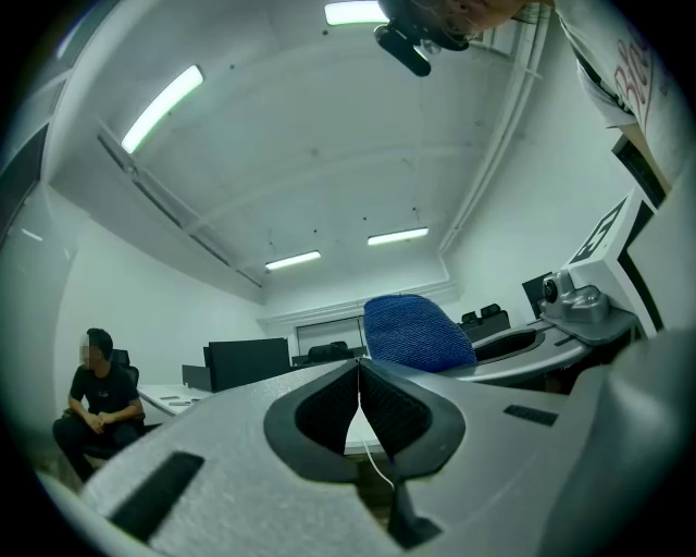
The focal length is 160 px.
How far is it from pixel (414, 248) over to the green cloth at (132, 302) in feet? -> I can't spot any green cloth.
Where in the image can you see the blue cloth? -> (413, 333)
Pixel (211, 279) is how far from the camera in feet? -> About 9.1 feet.
